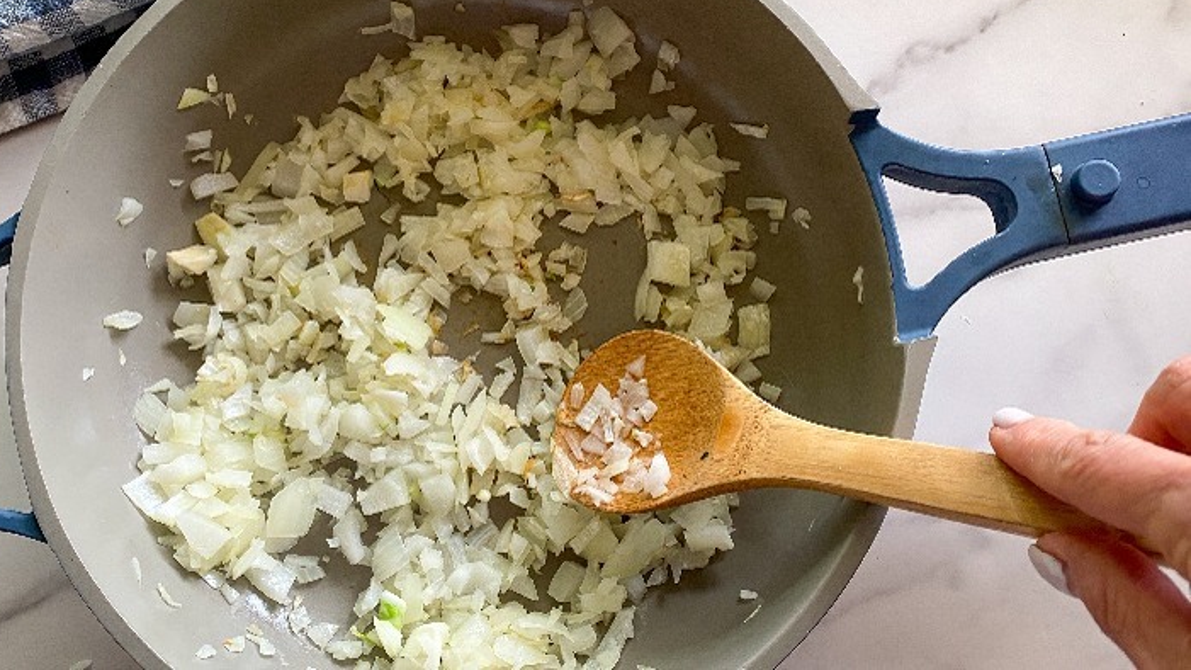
**Question:** The spoon handle at pixel x=914, y=478 and pixel x=124, y=136: distance? (in cm) Roughly is fine.
**Answer:** About 26 centimetres.

**Question:** From where this photo was taken, how far away is the wooden spoon at pixel x=792, y=448? (in cm) Roughly is fine.
**Answer:** About 53 centimetres.

**Question:** Which one's further back, pixel x=420, y=184 or the spoon handle at pixel x=914, y=478?
**Answer:** Pixel x=420, y=184.

